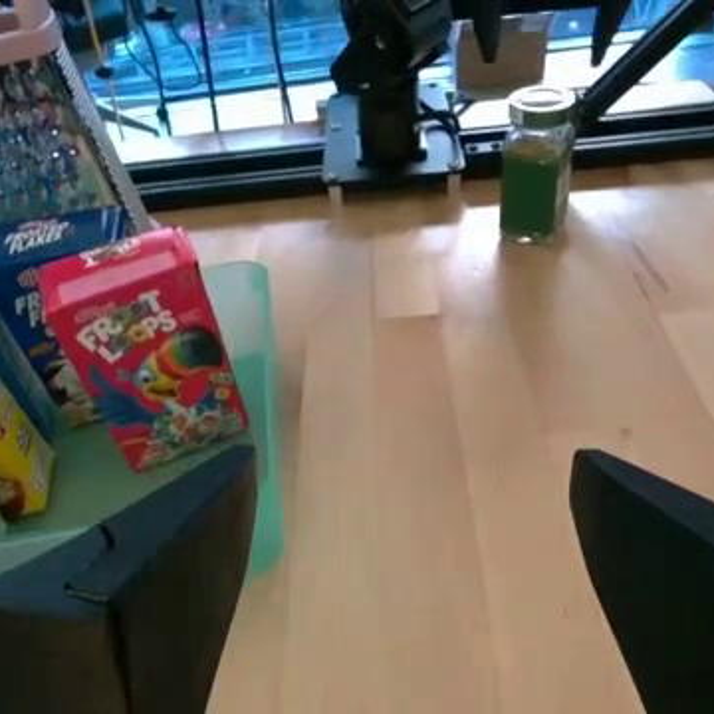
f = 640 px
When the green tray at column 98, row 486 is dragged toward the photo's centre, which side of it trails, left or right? Left
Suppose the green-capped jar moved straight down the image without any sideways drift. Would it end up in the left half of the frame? No
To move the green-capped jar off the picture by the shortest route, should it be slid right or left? Right
